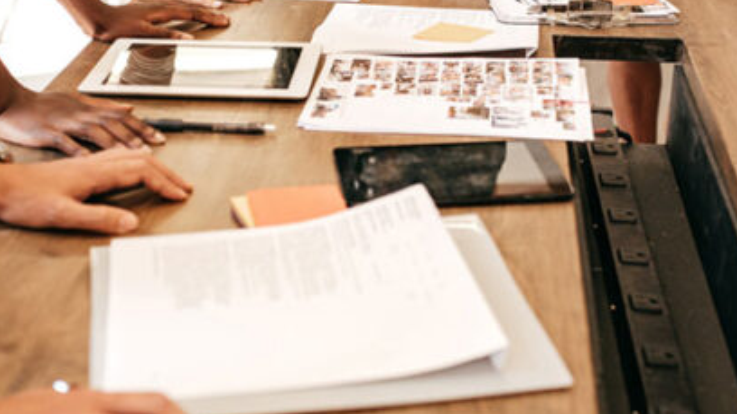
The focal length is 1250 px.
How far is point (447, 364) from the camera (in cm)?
90.5
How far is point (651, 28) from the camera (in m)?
1.599
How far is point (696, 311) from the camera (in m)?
1.237
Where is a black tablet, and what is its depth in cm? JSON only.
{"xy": [454, 172], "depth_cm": 118.1}
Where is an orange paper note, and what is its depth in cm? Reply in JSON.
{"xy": [286, 205], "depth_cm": 111.4}
